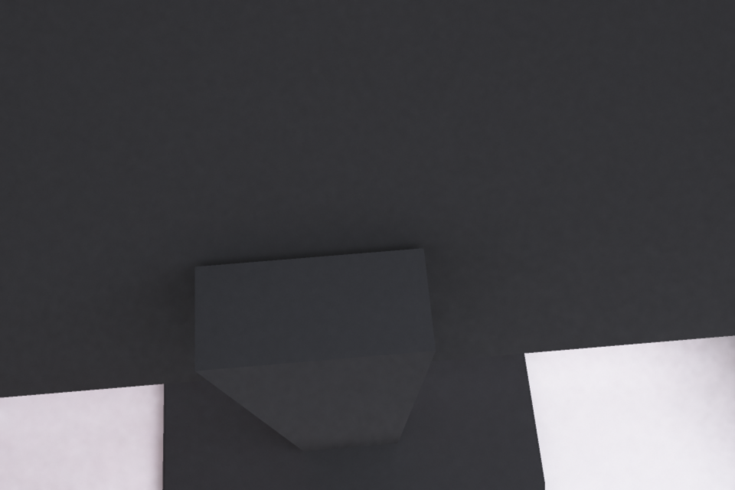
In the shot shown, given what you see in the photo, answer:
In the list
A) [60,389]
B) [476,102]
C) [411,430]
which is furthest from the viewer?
[411,430]

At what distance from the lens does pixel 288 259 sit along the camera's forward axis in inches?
6.91

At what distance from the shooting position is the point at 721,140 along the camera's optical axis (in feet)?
0.437

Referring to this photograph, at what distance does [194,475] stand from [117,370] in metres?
0.153

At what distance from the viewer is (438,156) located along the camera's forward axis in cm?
13.0

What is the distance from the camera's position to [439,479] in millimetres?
410

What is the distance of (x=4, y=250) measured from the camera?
0.508ft

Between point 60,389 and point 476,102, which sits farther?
point 60,389

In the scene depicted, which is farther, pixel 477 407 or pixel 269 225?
pixel 477 407

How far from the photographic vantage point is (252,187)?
0.444ft

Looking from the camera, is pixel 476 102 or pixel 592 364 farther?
pixel 592 364

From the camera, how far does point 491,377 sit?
43.0 centimetres

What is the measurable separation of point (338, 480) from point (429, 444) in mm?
57

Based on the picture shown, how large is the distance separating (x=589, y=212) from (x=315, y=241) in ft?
0.208

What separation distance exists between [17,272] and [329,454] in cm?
27.9

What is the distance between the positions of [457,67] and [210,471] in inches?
14.25

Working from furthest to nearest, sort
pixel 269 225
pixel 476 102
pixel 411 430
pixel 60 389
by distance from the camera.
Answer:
1. pixel 411 430
2. pixel 60 389
3. pixel 269 225
4. pixel 476 102

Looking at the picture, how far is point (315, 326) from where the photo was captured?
165 mm

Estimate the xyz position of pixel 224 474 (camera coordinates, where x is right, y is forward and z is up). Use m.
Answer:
(-0.082, 0.412, -0.132)

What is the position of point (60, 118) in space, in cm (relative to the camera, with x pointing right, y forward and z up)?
(-4.6, 10.7, 1.9)

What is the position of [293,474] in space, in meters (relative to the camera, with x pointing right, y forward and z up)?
(-0.043, 0.412, -0.132)

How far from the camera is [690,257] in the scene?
0.203m

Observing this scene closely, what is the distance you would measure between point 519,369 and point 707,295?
193 mm
